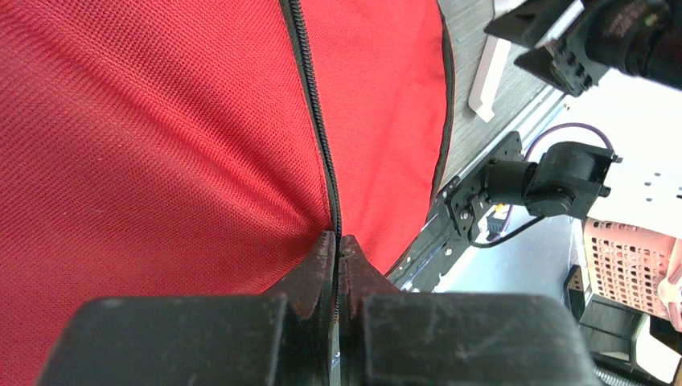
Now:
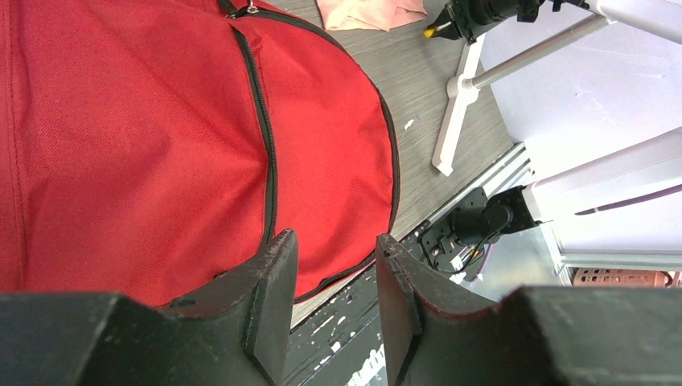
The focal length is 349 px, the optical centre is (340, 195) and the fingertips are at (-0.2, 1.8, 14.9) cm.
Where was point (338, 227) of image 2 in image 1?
[377, 224]
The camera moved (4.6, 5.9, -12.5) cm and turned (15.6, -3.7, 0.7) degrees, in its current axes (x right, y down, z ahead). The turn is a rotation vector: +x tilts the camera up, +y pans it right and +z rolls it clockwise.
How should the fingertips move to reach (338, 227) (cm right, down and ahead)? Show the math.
Match in image 1: (377, 224)
Lens distortion: small
With the camera's turn undone = (377, 224) rotated by (-15.6, 3.7, -0.7) degrees = (404, 325)
Disparity in y = 325 - 227 = 98 px
Pixels from centre = 325 - 195 = 130 px
Depth = (focal length × move down - pixels from centre × move ahead) / disparity = (349 × 5.9 - 130 × (-12.5)) / 98 = (2059.1 - (-1625)) / 98 = 3684.1 / 98 = 37.6 cm
Right of the camera = (x - centre x) × depth / focal length = (338 - 340) × 37.6 / 349 = -0.2 cm
Down from the camera = (y - centre y) × depth / focal length = (227 - 195) × 37.6 / 349 = 3.4 cm
From the fingertips = (right, down, depth) - fingertips = (-0.2, 3.4, 37.6) - (-0.2, 1.8, 14.9) = (0.0, 1.6, 22.7) cm
Is that point where the fingertips would close? no
